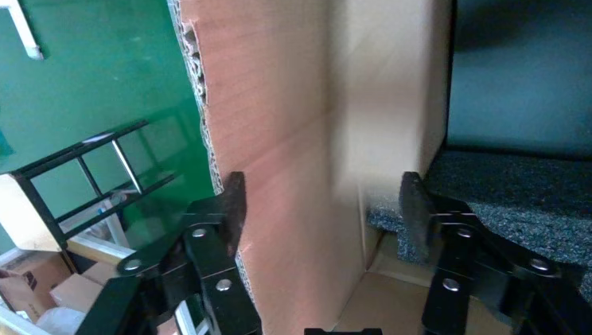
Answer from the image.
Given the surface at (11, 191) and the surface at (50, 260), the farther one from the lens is the surface at (50, 260).
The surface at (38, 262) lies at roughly 1.26 meters from the camera.
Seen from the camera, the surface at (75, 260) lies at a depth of 1.37 meters.
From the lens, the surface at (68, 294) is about 1.11 meters away.
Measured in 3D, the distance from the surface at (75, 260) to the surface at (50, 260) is 0.09 meters.
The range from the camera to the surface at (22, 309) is 1.27 meters.
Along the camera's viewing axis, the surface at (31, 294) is 1.22 meters out.
